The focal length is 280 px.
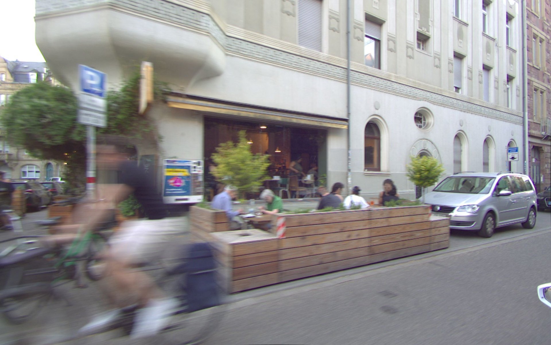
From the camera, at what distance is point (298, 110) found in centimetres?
887

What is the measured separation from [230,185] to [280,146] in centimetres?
1000

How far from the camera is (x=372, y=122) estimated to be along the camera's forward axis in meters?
11.5

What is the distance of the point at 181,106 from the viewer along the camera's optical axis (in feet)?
23.5

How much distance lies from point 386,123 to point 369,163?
2415 millimetres

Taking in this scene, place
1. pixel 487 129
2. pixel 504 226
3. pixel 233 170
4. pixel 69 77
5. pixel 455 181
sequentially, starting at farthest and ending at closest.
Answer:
pixel 487 129 > pixel 455 181 > pixel 504 226 > pixel 69 77 > pixel 233 170

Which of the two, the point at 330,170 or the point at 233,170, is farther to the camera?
the point at 330,170

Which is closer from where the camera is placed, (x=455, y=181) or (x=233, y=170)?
(x=233, y=170)

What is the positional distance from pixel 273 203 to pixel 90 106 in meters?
3.54

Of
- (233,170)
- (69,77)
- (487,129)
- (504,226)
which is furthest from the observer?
(487,129)

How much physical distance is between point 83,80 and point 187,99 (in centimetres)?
260

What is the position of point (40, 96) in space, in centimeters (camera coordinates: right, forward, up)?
(-518, 618, 164)

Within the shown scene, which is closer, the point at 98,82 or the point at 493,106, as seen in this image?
the point at 98,82

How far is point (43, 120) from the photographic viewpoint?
6.12 metres

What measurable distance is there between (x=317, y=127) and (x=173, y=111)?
16.5 feet

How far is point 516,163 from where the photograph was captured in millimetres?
17716

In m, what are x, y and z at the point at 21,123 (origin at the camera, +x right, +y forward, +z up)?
(-5.42, 5.97, 1.04)

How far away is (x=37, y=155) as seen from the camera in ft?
29.9

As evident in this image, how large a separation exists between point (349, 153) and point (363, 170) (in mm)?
886

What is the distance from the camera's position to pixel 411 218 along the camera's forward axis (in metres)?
5.39

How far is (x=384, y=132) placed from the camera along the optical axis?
37.1ft

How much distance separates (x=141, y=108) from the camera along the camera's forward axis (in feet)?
21.2

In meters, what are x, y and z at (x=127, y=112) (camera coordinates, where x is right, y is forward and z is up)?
(-3.40, 6.41, 1.35)
